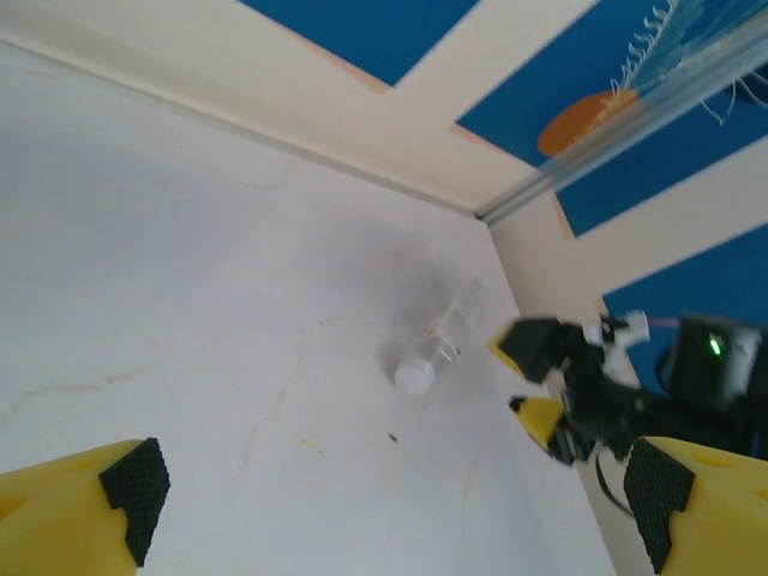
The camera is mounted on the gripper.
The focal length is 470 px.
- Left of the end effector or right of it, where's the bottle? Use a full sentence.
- Relative to the end effector, the bottle falls on the right.
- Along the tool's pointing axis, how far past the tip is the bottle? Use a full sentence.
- Counting only the direction the gripper points, the bottle is ahead of the jaw tips by 0.366 m.
